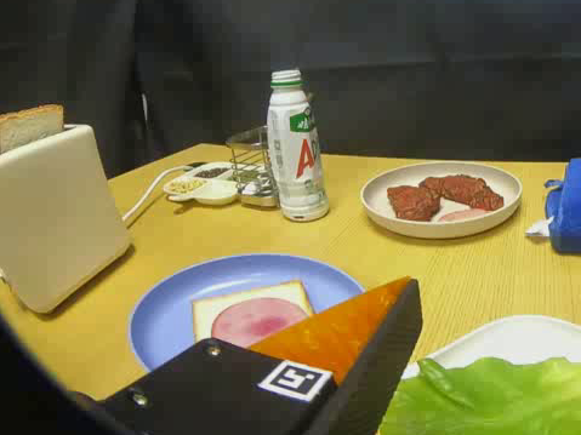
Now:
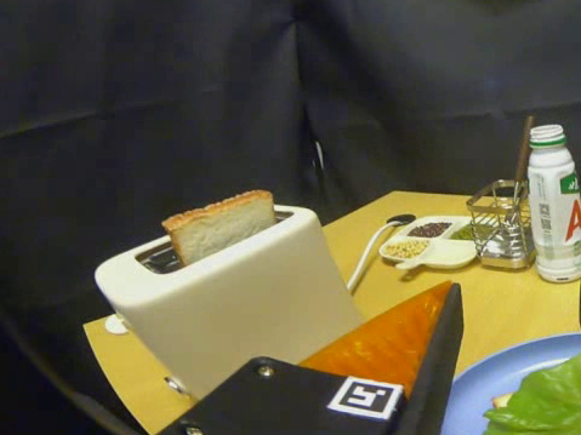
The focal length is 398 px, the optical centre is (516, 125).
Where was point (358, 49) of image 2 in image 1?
[188, 6]
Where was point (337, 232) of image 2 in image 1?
[141, 172]
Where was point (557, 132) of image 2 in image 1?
[294, 74]
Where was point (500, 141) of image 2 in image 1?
hidden
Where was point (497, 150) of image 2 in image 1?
hidden
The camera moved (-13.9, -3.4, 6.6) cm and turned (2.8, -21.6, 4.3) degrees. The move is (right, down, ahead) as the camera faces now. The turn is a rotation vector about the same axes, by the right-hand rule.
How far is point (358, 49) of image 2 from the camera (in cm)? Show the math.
Same point in image 1: (188, 6)
Lens distortion: too large to triangulate
Depth ≈ 91.8 cm
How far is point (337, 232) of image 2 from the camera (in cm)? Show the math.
Same point in image 1: (141, 172)
Lens distortion: too large to triangulate
Depth ≈ 63.2 cm
